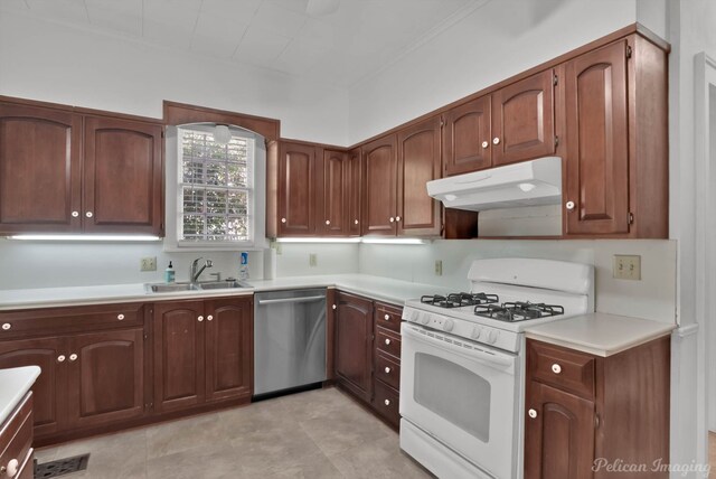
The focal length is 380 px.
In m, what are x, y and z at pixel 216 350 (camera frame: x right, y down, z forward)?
(-1.07, 0.84, 2.86)

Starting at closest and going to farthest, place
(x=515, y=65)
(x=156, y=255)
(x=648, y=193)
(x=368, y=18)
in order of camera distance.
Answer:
(x=648, y=193) < (x=515, y=65) < (x=368, y=18) < (x=156, y=255)

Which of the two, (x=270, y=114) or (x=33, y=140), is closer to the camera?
(x=33, y=140)

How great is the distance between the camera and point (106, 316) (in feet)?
8.18

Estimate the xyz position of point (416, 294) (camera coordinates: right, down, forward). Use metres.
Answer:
(0.42, 0.39, 2.69)

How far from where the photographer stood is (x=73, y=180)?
2684 millimetres

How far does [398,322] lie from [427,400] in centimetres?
54

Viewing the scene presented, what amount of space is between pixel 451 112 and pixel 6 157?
117 inches

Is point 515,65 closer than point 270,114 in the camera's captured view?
Yes

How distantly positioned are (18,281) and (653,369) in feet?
12.8

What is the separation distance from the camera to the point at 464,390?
1.91 m

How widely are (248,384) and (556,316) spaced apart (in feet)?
7.43

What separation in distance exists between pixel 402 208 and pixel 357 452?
5.74 feet

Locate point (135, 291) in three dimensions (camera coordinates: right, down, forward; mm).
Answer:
(-1598, 374, 2729)

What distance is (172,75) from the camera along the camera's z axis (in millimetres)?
3115

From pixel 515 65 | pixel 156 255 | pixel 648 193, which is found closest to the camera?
pixel 648 193

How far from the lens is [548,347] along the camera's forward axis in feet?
5.23

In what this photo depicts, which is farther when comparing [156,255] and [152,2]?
[156,255]

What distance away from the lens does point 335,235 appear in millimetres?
3725

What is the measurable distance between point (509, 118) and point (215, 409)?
288 centimetres

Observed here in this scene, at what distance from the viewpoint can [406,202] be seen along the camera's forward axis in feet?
9.78

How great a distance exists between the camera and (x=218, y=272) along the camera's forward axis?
343 centimetres

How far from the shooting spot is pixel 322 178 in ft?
12.1
